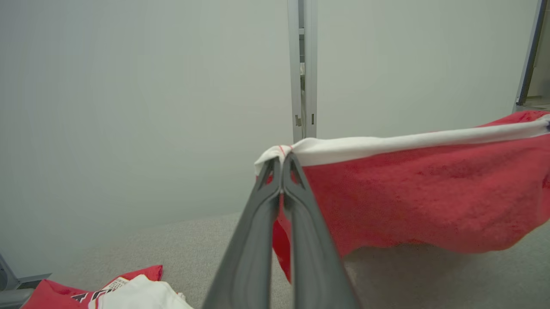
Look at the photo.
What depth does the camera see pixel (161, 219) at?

0.667 metres

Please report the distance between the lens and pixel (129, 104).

0.550 metres

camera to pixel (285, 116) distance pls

0.654 metres

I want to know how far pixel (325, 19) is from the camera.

0.589 metres

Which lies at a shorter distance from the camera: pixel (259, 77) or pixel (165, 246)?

pixel (165, 246)

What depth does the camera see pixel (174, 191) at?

0.649 metres

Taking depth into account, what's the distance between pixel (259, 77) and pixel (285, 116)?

0.139 metres

